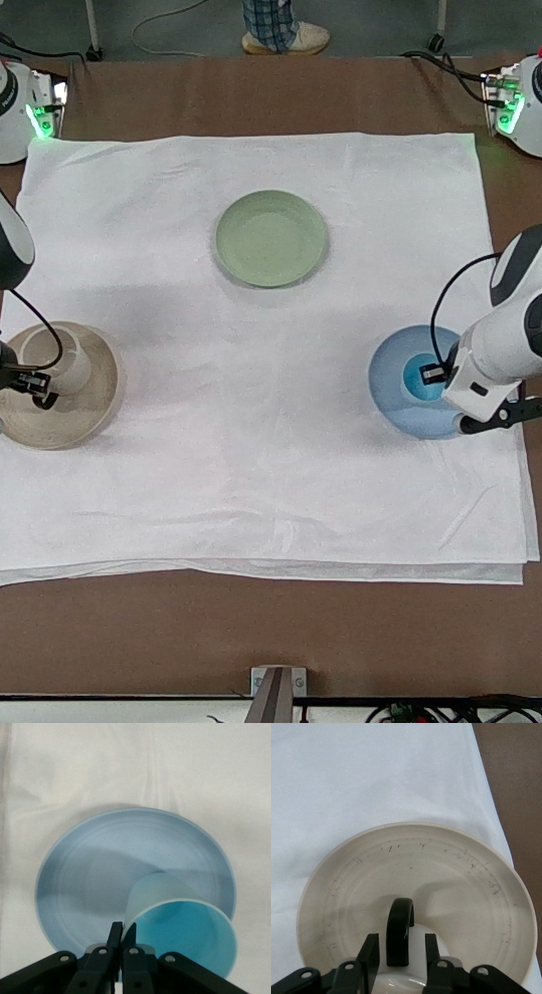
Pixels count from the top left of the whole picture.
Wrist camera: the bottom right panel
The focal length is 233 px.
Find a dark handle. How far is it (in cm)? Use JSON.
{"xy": [400, 930], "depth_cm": 16.9}
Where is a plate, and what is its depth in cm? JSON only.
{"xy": [462, 879], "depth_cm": 22.8}
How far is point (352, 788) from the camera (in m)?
0.220
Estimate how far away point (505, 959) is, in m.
0.238
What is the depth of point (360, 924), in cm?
24.3
